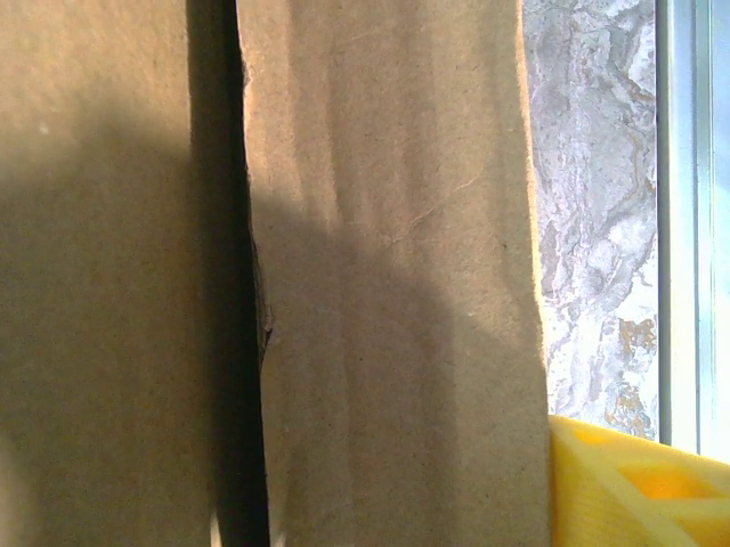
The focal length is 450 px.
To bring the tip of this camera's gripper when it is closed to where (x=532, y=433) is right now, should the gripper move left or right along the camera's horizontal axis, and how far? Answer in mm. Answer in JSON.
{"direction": "right", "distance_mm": 23}

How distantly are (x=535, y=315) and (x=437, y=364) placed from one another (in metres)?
0.016

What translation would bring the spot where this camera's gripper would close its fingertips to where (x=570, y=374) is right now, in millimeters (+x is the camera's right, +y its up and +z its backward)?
(100, -16, -133)

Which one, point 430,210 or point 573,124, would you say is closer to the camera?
point 430,210

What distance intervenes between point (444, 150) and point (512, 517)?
5.6 cm

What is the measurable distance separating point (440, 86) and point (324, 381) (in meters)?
0.047

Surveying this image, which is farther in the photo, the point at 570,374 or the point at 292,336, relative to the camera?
the point at 570,374

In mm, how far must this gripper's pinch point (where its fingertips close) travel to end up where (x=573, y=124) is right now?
202

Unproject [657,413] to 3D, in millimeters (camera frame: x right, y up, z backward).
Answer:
(143, -69, -221)

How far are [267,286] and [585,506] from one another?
0.058m

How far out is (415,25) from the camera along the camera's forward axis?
0.065 metres

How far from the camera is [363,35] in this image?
6.5 centimetres

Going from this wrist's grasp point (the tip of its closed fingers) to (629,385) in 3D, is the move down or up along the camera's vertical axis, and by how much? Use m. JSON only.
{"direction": "down", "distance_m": 0.021}

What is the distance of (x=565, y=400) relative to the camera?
22.5 centimetres

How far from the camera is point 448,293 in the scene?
0.217 ft

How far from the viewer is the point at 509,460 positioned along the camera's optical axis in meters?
0.066

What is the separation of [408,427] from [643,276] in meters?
0.205

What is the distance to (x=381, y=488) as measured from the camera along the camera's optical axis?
2.63 inches

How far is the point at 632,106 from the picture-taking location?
8.81 inches

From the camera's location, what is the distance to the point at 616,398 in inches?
8.78

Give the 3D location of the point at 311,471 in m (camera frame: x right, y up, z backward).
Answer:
(-0.009, -0.029, -0.066)

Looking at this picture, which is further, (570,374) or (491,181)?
(570,374)

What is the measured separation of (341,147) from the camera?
2.57 inches

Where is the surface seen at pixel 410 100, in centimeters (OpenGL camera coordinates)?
(0.6, 2.5, -6.5)
